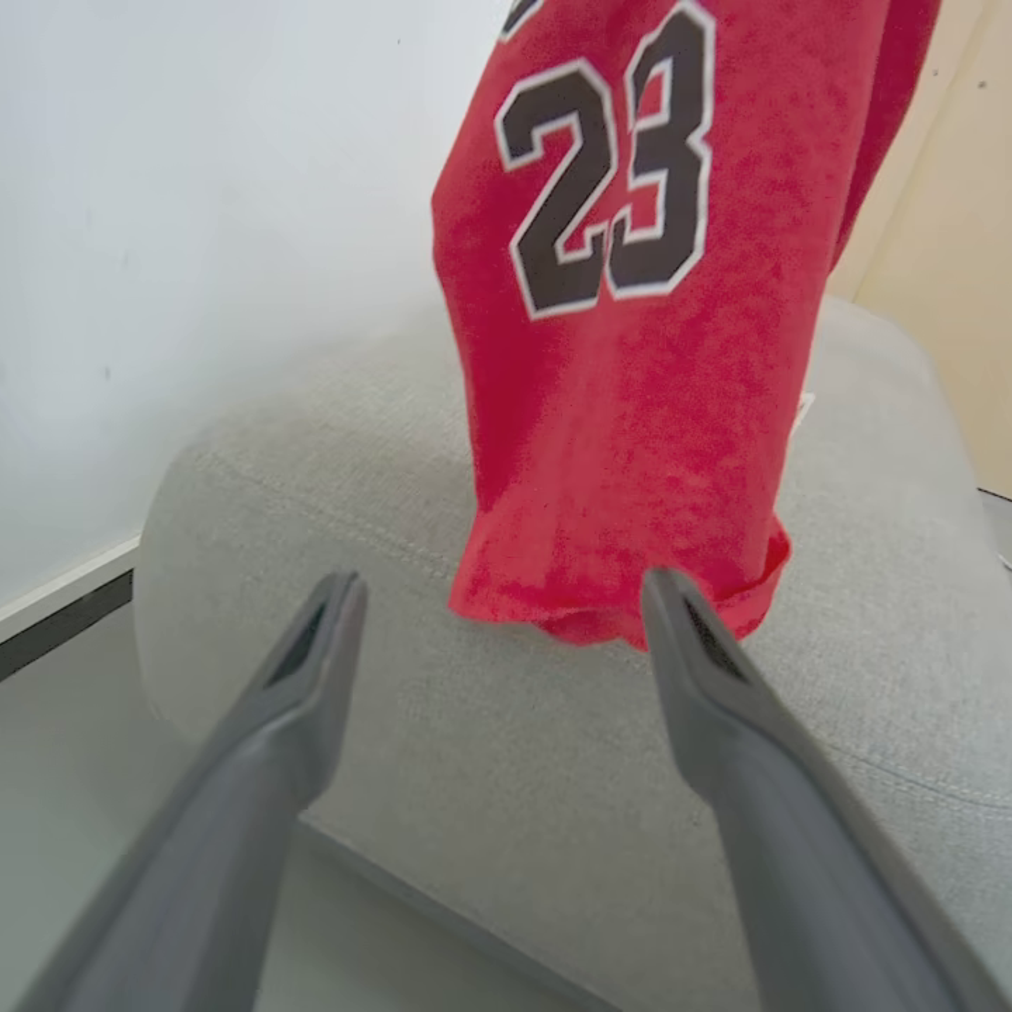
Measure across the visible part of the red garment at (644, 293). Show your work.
Physical size ≈ 13.6 cm
Edge pixels: (437, 237), (811, 338)
Apparent size = √((811 - 437)² + (338 - 237)²) = 387 px
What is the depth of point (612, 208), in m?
0.227
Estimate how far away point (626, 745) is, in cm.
32.8
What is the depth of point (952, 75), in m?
1.196
